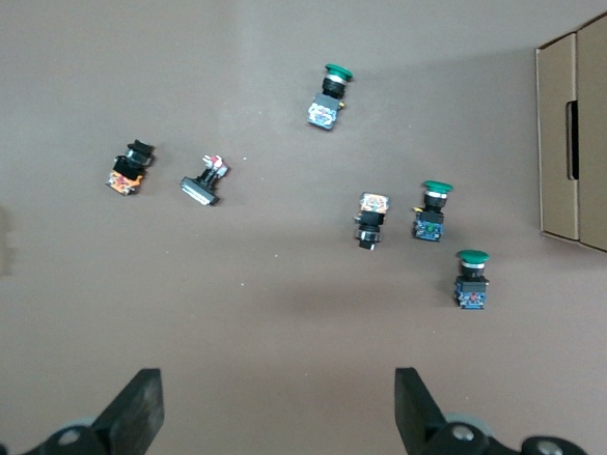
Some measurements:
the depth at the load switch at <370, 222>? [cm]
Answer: 54.8
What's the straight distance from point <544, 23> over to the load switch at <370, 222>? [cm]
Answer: 33.3
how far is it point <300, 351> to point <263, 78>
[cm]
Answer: 39.7
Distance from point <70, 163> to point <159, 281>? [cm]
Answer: 21.5
